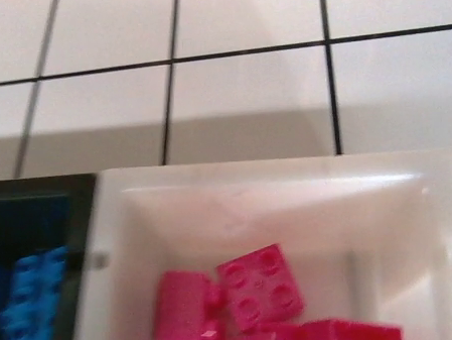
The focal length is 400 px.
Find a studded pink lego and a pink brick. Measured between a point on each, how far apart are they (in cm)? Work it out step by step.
Studded pink lego: at (259, 285), depth ≈ 17.8 cm
Pink brick: at (189, 299), depth ≈ 17.0 cm
Offset across the image ≈ 3.1 cm
Depth offset = 17.8 - 17.0 = 0.8 cm
Total distance = √(offset across the image² + depth offset²) = √(3.1² + 0.8²) = 3.2 cm
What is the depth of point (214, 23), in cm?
26.8
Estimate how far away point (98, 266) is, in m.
0.135
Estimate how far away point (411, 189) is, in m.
0.127
